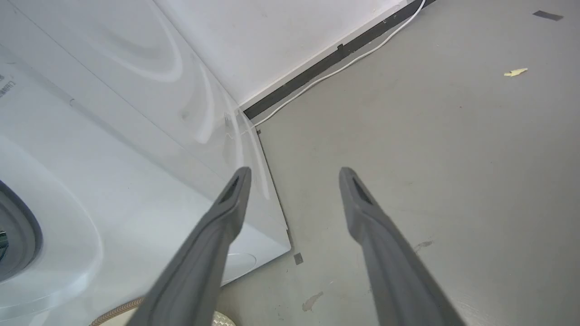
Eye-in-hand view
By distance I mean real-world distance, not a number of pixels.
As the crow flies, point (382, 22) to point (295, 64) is 30.7 cm.
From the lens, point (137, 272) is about 36.4 cm away.
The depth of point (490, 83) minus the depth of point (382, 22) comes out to -19.9 cm.
